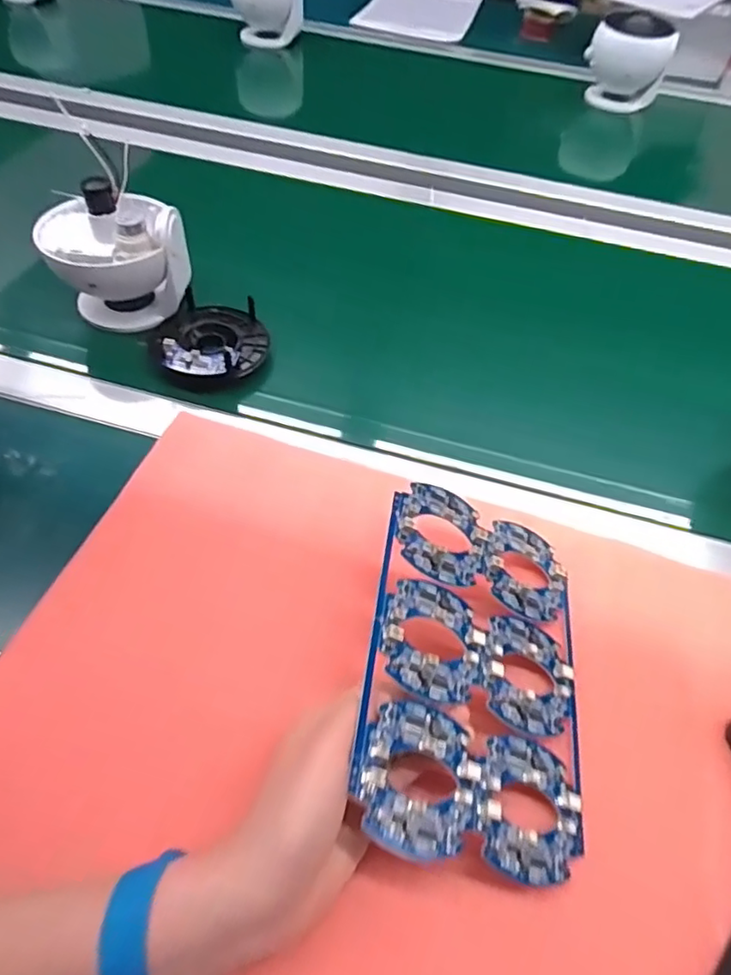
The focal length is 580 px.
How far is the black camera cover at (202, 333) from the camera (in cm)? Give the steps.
Opposite edges: (148, 339), (270, 339)
True size ≈ 10.9 cm
Size in pixels = 270 - 148 = 122 px
Depth = focal length · true size / size in pixels = 580 · 10.9 / 122 = 51.8 cm
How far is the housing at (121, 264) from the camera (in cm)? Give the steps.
Opposite edges: (81, 184), (170, 316)
True size ≈ 14.3 cm
Size in pixels = √((170 - 81)² + (316 - 184)²) = 159 px
Depth = focal length · true size / size in pixels = 580 · 14.3 / 159 = 52.2 cm
